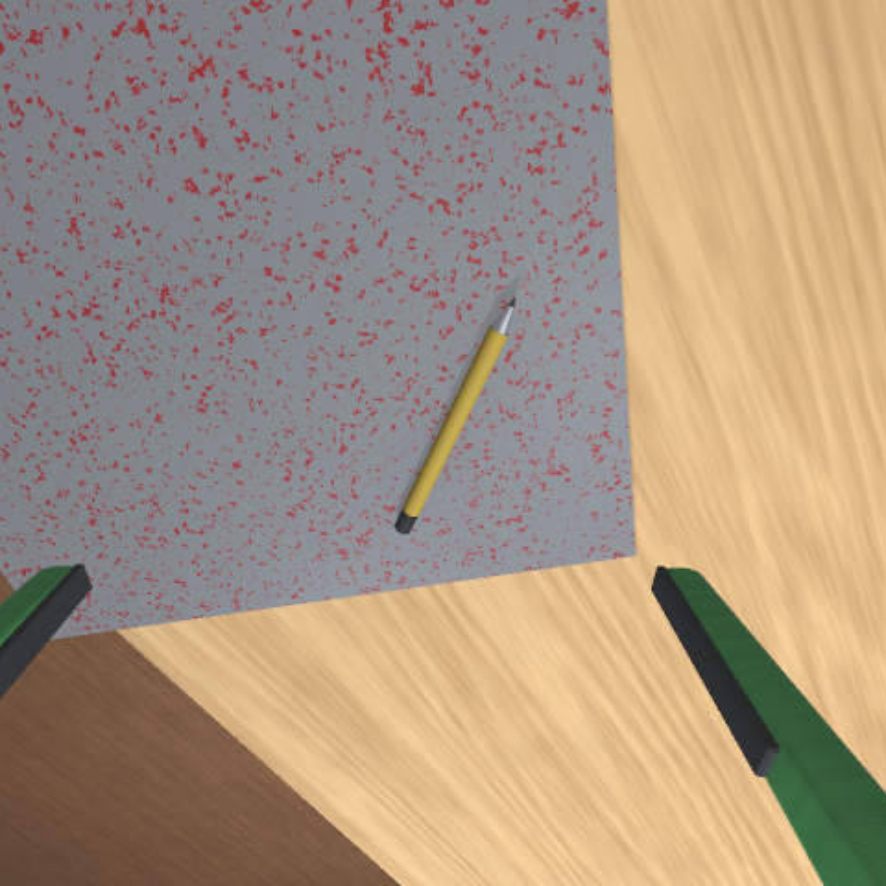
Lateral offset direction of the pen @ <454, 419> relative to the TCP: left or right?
Right.

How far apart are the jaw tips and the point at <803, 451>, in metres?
About 0.214 m.

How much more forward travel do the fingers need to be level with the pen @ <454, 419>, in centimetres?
About 11.5 cm.

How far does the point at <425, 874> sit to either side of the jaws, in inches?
0.4 in to the right.

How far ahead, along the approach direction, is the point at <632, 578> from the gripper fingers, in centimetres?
About 12.0 cm.

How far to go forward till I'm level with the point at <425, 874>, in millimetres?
About 119 mm.

